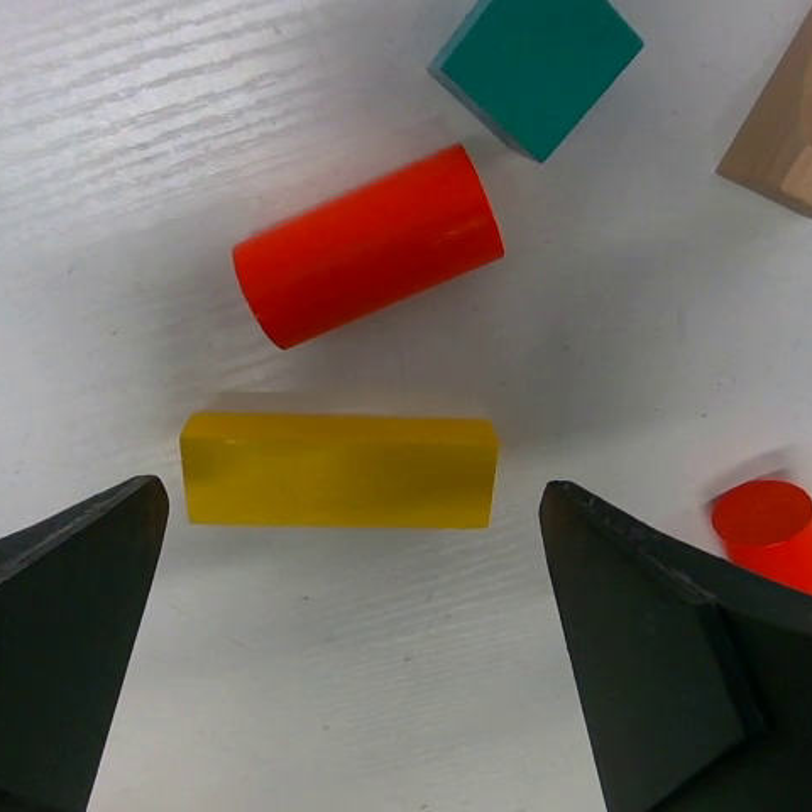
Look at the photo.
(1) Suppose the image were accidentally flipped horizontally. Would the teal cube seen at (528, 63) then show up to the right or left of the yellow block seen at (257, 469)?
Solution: left
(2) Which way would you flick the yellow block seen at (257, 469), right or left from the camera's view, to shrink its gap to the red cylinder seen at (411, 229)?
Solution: right
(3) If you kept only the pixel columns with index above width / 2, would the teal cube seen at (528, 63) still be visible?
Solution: yes
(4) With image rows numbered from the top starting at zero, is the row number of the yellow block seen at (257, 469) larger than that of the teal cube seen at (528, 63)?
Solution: yes
